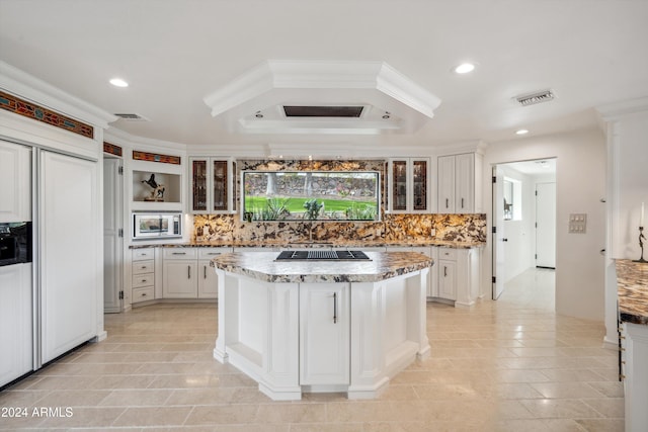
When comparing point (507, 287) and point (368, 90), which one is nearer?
point (368, 90)

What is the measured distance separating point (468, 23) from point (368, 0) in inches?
25.8

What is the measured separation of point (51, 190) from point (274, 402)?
8.76ft

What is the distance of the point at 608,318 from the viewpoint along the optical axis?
3.20m

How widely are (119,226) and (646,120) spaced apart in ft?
20.4

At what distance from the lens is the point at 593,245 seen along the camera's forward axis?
3957mm

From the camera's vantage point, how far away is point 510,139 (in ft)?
15.0

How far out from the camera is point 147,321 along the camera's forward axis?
3.98 meters

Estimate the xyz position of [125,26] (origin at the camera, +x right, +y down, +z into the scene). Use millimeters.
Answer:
(-1216, -1157, 1896)

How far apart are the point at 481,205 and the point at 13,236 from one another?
5539mm

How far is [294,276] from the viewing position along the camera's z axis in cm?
219

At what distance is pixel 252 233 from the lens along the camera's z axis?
17.8 feet

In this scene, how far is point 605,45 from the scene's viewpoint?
209 cm

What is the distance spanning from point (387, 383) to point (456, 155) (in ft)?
12.3

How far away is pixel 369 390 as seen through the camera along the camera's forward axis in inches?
89.6

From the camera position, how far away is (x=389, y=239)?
214 inches

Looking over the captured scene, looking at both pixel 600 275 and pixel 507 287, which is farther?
pixel 507 287

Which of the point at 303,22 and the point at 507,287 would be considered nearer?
the point at 303,22

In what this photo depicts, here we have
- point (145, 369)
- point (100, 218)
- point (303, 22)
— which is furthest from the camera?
point (100, 218)

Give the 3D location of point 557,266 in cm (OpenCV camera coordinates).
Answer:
(315, 68, 419)

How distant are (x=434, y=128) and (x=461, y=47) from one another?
6.66 ft

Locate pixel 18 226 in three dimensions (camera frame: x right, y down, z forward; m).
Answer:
(-2.49, 0.08, 2.53)

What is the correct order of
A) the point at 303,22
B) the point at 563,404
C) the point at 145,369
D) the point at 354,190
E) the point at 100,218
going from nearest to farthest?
the point at 303,22 < the point at 563,404 < the point at 145,369 < the point at 100,218 < the point at 354,190
